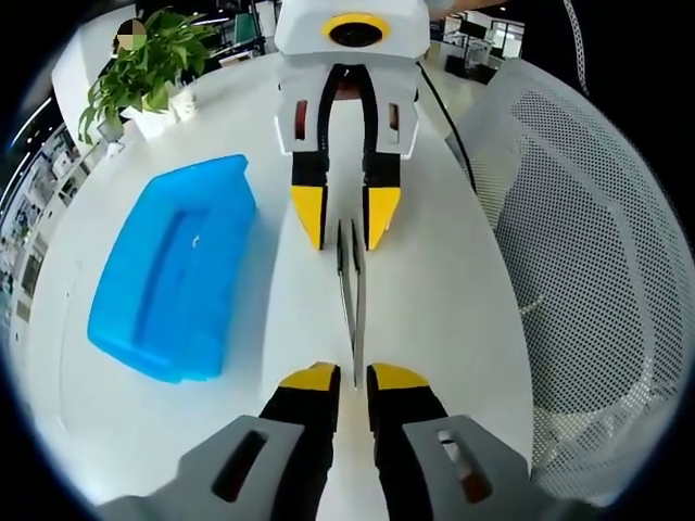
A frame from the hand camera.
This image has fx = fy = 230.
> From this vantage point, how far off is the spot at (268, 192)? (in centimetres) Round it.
20 cm
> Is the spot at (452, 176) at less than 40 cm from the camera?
yes
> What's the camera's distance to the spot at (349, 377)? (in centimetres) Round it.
12 cm
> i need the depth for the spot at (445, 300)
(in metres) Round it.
0.15 m
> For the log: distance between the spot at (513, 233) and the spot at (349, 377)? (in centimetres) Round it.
20 cm
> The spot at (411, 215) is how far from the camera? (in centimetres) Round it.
19 cm
